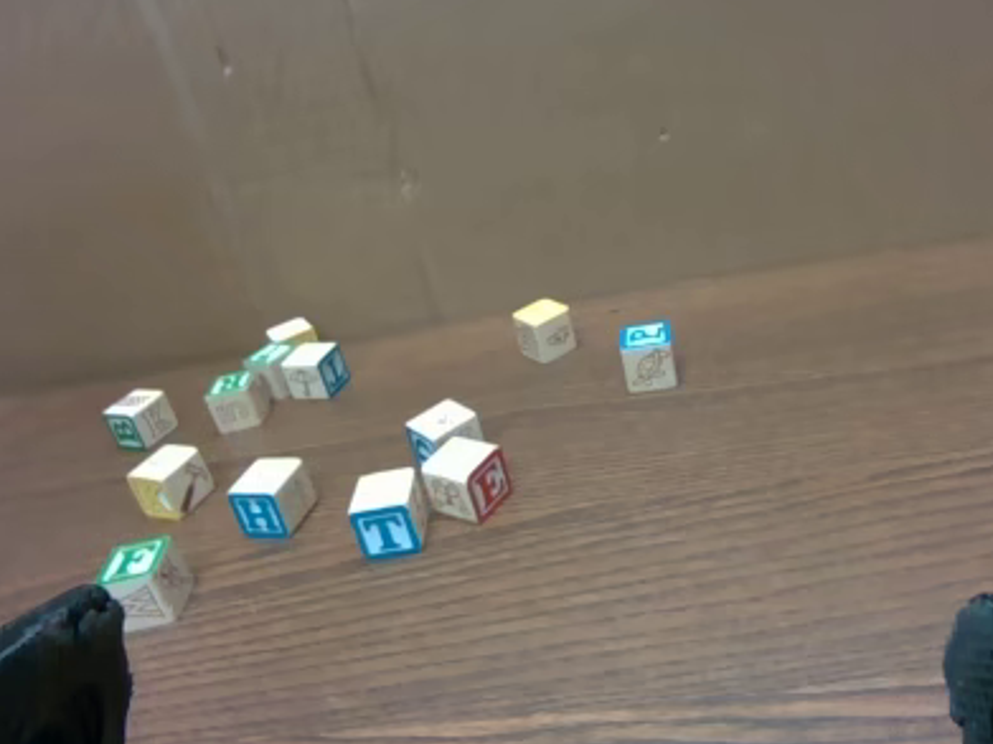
- Find the depth of the blue-faced cube located at (x=273, y=491). I need it in cm. No need to be exact. Just the number.
= 43
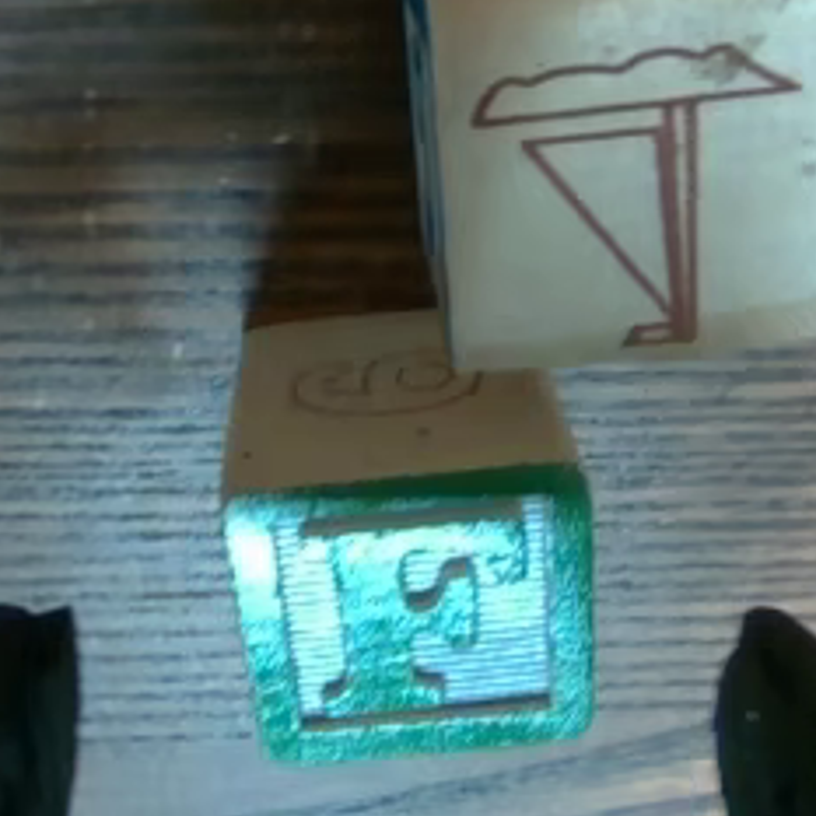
- Find the depth of the green-faced cube located at (x=404, y=492). I need it in cm. No need to be exact. Just the number.
= 8
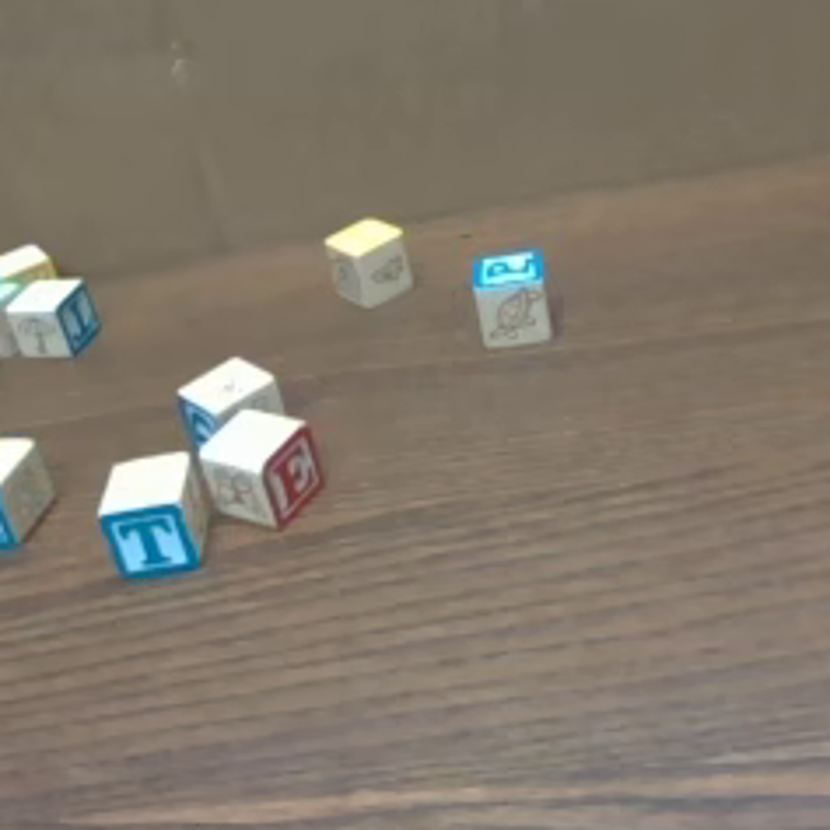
- Find the depth of the blue-faced cube located at (x=152, y=502). I need it in cm. No need to be exact. Just the number.
= 39
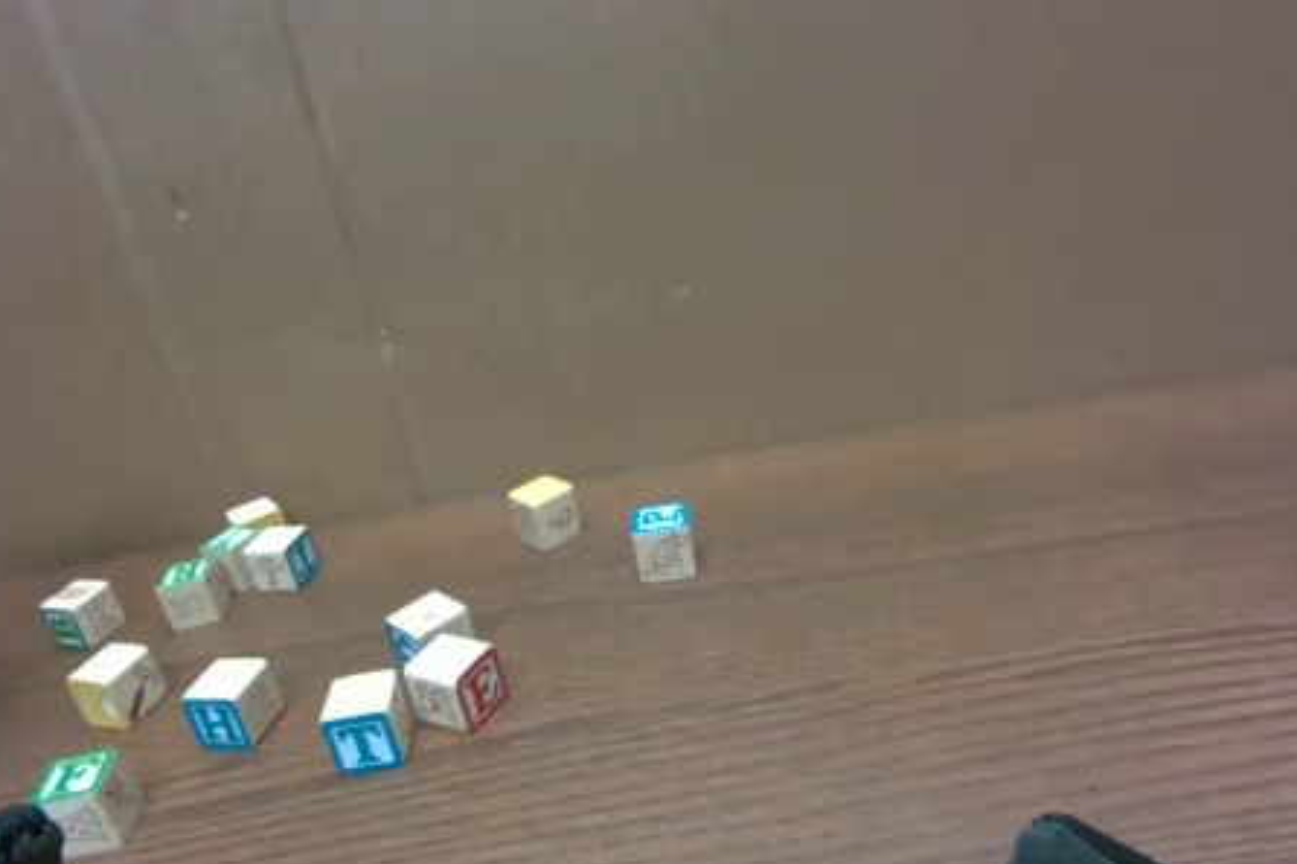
- Find the depth of the green-faced cube located at (x=85, y=795). I need it in cm. No need to be exact. Just the number.
= 38
